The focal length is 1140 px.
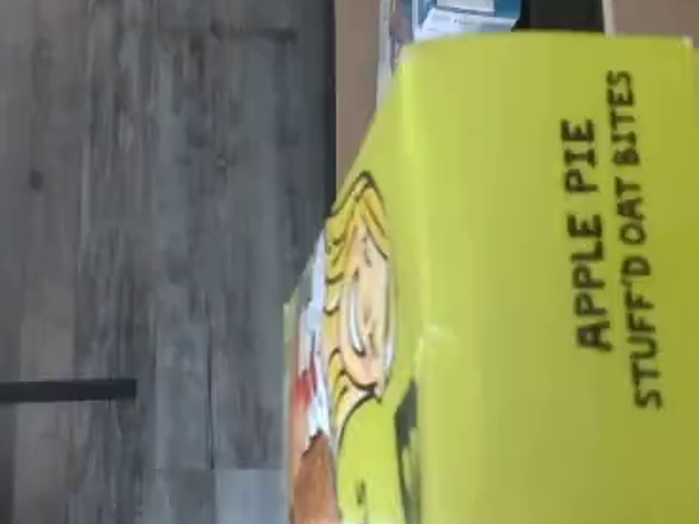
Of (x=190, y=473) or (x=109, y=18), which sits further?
(x=109, y=18)

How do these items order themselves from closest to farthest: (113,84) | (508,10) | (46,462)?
(508,10), (46,462), (113,84)

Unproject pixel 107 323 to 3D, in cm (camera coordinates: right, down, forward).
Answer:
(-21.4, 5.4, 100.0)

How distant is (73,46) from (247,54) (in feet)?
0.541

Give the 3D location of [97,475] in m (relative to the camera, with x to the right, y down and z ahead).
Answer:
(-0.214, 0.182, 0.961)

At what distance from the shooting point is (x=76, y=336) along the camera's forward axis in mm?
994

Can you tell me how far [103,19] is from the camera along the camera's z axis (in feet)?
3.566

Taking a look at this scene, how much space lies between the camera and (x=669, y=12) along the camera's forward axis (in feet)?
1.061

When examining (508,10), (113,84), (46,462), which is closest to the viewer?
(508,10)

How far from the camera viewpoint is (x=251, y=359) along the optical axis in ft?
3.301

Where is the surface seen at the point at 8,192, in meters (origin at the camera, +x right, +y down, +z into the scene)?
(-0.309, -0.063, 1.026)

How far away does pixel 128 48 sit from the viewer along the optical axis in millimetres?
1081

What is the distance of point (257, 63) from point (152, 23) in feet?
0.351

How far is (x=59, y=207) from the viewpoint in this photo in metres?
1.027

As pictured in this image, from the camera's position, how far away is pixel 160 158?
3.452ft

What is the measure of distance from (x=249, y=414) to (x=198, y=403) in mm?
46

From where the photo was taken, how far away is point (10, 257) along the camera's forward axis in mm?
1008

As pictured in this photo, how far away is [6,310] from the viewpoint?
994mm

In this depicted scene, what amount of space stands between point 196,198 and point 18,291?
0.593 feet

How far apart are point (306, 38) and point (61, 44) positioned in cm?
23.2

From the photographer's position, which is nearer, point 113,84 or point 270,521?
point 270,521

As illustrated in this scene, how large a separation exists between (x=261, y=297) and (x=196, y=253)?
71 millimetres
